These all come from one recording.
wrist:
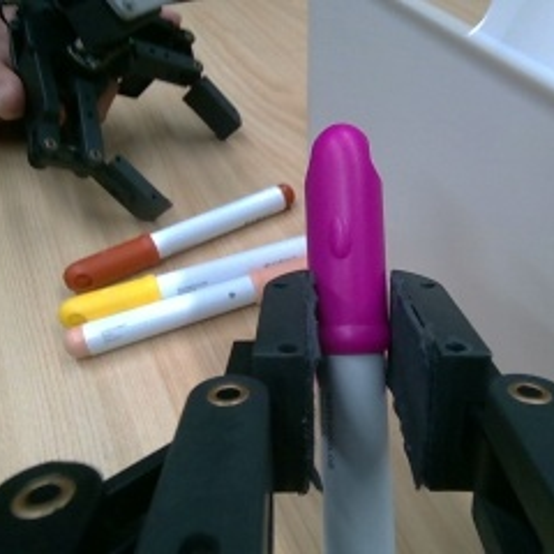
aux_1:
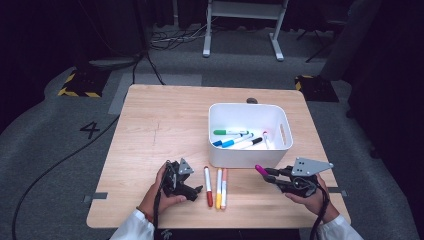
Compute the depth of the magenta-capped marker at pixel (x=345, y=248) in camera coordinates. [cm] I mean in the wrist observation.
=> 10.9
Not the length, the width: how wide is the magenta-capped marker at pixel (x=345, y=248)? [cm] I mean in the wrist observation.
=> 1.7
